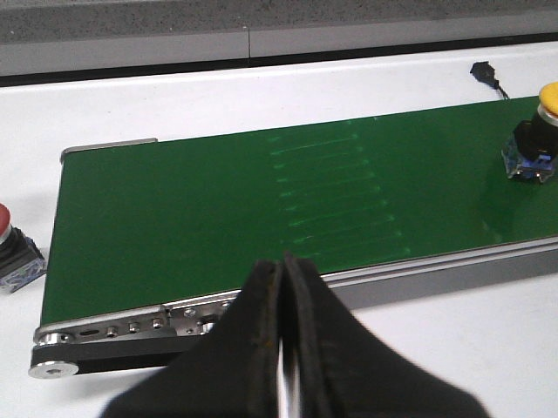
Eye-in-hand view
### Need the farther of point (487, 75) and point (78, 256) from the camera.
point (487, 75)

### Give me the depth of point (40, 244). Report lengths in centimeters. Digits only.
38.1

### Check if point (99, 90) is closer to camera than point (76, 211). Return a boolean.
False

### How far from the camera would you say point (459, 64) is? Report lengths in centimeters. Digits only.
56.0

### Guess how far point (313, 38) is from the lens. Report lengths in centimeters. Digits only.
53.2

### Give an estimate of the distance between point (487, 75) and point (40, 244). Report lengths in centimeters. Digits only.
52.6

